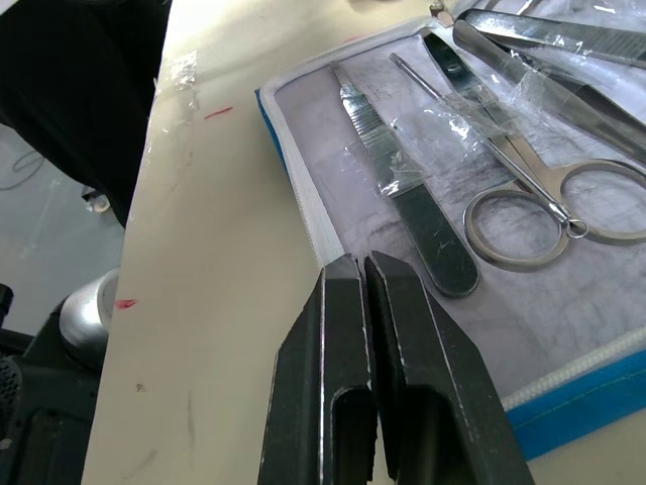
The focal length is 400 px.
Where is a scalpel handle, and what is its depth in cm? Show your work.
Position in the image: (409, 197)
Edge pixels: (380, 191), (418, 169)
Size in pixels = √((418 - 380)² + (191 - 169)²) = 44 px
Real size ≈ 1.4 cm
Distance from the camera = focal length × real size / size in pixels = 400 × 1.4 / 44 = 12.7 cm
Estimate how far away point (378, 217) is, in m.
0.118
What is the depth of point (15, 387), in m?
0.261
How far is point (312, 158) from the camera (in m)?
0.141
